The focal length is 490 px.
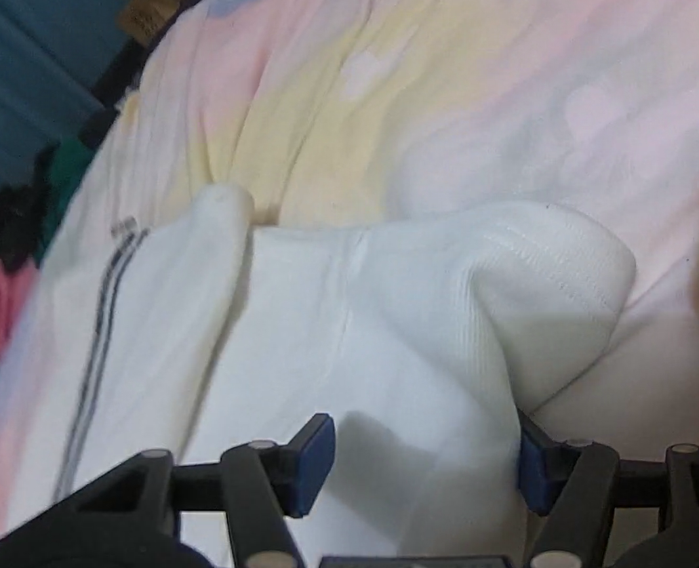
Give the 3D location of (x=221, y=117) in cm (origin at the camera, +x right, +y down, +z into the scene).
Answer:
(-10.0, -12.7, 35.0)

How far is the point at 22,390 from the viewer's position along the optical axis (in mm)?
383

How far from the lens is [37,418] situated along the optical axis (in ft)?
1.102

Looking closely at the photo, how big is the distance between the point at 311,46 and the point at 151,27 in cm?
113.8

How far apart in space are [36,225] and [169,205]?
3.306 ft

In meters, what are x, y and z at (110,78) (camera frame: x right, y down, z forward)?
(-0.807, -0.677, 1.370)

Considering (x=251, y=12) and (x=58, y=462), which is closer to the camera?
(x=58, y=462)

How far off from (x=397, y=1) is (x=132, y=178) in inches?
10.21

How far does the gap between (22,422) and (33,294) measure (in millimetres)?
163

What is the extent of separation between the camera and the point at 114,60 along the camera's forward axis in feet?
4.481

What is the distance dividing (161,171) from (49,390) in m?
0.198

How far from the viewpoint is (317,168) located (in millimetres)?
263

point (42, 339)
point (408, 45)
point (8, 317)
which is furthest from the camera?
point (8, 317)

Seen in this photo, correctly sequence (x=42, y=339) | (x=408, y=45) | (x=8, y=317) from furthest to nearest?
(x=8, y=317)
(x=42, y=339)
(x=408, y=45)

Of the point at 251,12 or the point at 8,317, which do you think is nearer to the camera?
the point at 251,12

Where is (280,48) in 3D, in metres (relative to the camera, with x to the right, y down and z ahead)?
(-0.060, -0.189, 0.357)

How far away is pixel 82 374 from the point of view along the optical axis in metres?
0.303

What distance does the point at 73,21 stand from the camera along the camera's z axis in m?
1.230

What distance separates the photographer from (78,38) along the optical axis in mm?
1263

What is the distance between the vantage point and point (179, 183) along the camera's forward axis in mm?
332

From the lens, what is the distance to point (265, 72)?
35.0cm
